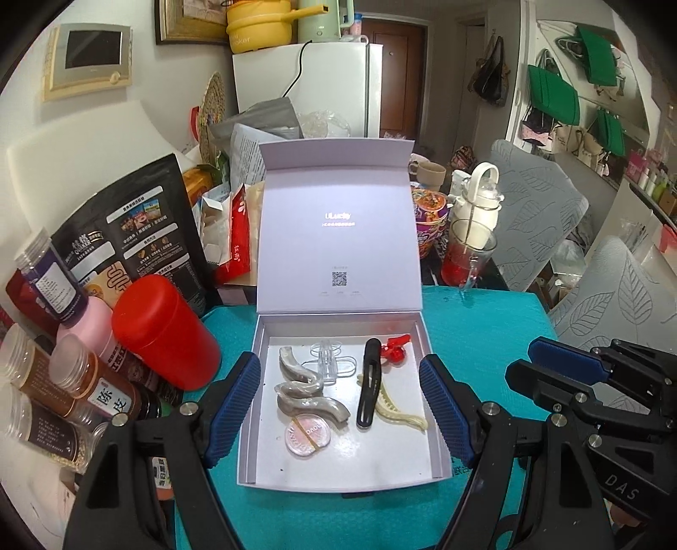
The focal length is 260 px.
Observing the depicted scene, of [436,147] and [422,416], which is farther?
[436,147]

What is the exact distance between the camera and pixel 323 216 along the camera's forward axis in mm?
357

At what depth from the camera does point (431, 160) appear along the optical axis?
2.818 m

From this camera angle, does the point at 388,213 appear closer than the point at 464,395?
No

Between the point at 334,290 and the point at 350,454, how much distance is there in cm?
21.0

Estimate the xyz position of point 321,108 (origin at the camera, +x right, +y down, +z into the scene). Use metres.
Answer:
(-0.054, -0.616, 0.749)

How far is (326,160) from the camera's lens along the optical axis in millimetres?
360

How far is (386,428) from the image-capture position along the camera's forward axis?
28.6 cm

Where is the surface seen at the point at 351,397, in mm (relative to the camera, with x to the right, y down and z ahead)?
(19, 144, 315)

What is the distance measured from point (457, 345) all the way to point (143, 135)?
2.283 feet

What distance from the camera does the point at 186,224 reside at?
30.1 centimetres

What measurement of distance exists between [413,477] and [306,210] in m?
0.382

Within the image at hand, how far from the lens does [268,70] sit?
2.036 ft

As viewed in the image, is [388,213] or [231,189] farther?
[231,189]

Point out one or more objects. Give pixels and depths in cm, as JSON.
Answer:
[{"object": "red canister", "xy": [165, 334], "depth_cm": 24.1}, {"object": "small red clip", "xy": [393, 347], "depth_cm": 34.1}, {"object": "noodle cup", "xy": [429, 220], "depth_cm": 42.3}, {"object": "grey marbled wavy clip", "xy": [304, 394], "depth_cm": 28.7}, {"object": "white kettle", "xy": [478, 202], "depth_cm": 43.2}, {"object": "pink round compact", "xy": [308, 433], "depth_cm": 27.2}]

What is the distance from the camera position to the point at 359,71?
0.647 metres

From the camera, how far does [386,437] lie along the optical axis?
0.913ft

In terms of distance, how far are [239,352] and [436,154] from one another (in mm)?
3449
